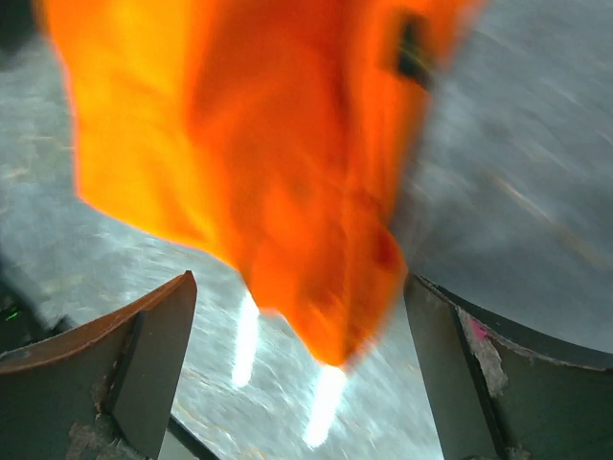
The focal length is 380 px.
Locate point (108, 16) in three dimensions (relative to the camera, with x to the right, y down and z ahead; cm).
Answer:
(-9.2, -10.0, 17.3)

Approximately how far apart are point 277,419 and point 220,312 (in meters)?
0.073

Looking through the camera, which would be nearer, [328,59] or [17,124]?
[328,59]

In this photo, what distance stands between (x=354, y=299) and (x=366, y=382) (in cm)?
5.5

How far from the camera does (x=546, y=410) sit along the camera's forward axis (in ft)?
0.210

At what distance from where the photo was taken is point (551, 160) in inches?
4.54

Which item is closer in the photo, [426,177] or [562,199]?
[562,199]

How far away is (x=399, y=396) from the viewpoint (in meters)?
0.171

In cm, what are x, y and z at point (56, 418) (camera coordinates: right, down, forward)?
(-4.4, 3.3, 6.6)

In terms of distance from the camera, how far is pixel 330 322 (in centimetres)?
15.7

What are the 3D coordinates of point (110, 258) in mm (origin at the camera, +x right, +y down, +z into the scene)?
(-152, 21, 291)

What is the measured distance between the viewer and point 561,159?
11.4 cm

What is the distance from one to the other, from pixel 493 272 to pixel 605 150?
5.0 centimetres

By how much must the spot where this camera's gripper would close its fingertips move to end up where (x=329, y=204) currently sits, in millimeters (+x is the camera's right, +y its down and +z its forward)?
(12, -31, -2)

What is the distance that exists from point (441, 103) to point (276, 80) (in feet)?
0.198

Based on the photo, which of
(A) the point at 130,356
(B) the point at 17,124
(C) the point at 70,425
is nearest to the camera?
(C) the point at 70,425

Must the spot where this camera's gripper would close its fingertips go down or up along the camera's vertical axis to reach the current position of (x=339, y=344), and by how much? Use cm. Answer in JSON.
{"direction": "down", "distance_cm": 2.7}

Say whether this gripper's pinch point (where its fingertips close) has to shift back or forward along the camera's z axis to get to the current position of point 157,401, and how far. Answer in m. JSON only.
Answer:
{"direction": "back", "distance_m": 0.038}

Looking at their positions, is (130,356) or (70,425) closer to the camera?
(70,425)

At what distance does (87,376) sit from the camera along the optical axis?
0.248 feet

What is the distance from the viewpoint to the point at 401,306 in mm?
158

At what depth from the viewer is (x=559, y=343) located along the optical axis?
0.080 metres

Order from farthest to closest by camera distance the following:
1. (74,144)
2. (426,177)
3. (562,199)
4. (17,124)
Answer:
(17,124) > (74,144) > (426,177) > (562,199)

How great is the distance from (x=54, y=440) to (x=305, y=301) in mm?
105

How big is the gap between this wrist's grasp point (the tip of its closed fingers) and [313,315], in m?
0.020

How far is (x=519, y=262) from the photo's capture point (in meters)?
0.128

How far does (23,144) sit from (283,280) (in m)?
0.308
